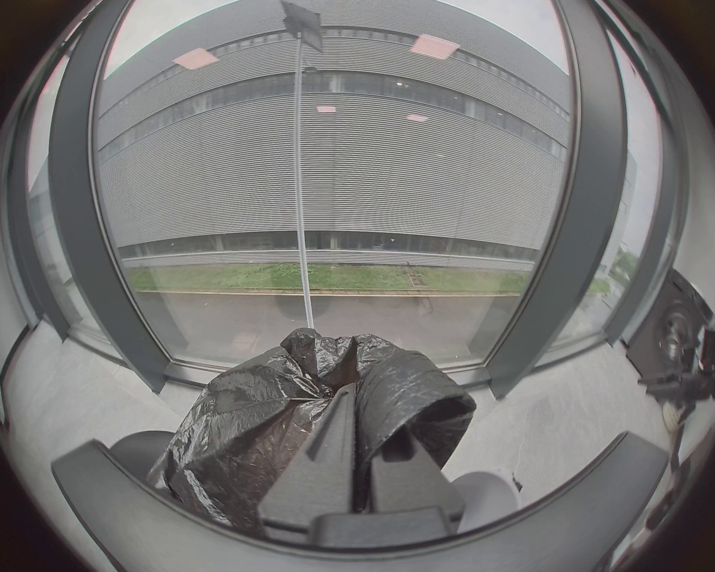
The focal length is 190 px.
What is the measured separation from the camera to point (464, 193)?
1.266ft

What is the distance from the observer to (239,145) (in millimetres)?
301

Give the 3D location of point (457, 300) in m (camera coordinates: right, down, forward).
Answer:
(0.302, 0.039, 0.550)

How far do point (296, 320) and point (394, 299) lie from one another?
0.292 meters

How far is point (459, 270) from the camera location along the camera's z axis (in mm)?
495

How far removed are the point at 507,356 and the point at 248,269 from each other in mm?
933

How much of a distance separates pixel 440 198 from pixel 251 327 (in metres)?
0.632

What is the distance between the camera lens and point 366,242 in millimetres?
441

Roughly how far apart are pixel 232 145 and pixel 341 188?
0.253 meters

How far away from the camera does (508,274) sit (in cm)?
51.3

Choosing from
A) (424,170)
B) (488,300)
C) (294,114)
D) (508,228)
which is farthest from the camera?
(488,300)

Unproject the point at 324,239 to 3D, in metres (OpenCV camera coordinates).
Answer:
(-0.075, -0.110, 0.430)

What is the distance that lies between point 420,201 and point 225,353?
801 mm

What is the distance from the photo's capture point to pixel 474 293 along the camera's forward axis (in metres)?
0.541

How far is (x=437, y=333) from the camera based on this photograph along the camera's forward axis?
619mm

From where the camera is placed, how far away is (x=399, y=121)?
1.000 ft

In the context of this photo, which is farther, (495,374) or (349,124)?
(495,374)

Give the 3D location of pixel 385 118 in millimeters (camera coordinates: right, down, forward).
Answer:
(55, -330, 302)

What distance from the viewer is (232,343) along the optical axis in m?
0.587

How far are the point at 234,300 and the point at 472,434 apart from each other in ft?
3.001

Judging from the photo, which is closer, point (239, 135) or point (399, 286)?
point (239, 135)

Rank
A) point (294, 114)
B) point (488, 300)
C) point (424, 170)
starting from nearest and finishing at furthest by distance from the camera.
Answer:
point (294, 114) < point (424, 170) < point (488, 300)

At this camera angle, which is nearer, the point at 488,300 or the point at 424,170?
the point at 424,170
